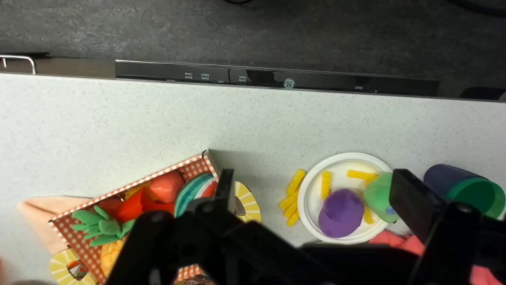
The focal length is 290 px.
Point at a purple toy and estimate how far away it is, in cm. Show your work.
Position in the image: (340, 213)
Edge pixels: (333, 237), (349, 189)
Size in pixels = √((349 - 333)² + (237 - 189)²) = 51 px
Actual size ≈ 8.3 cm
Distance from the camera = focal length × actual size / size in pixels = 290 × 8.3 / 51 = 47.2 cm
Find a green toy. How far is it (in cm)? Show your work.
Position in the image: (377, 196)
Edge pixels: (376, 177), (383, 220)
Size in pixels = √((383 - 376)² + (220 - 177)²) = 44 px
Actual size ≈ 6.8 cm
Distance from the camera = focal length × actual size / size in pixels = 290 × 6.8 / 44 = 44.8 cm
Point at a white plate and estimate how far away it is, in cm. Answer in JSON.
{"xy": [303, 205], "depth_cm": 50.3}
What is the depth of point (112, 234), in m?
0.447
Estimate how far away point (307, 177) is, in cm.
49.5
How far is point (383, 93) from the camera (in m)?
0.513
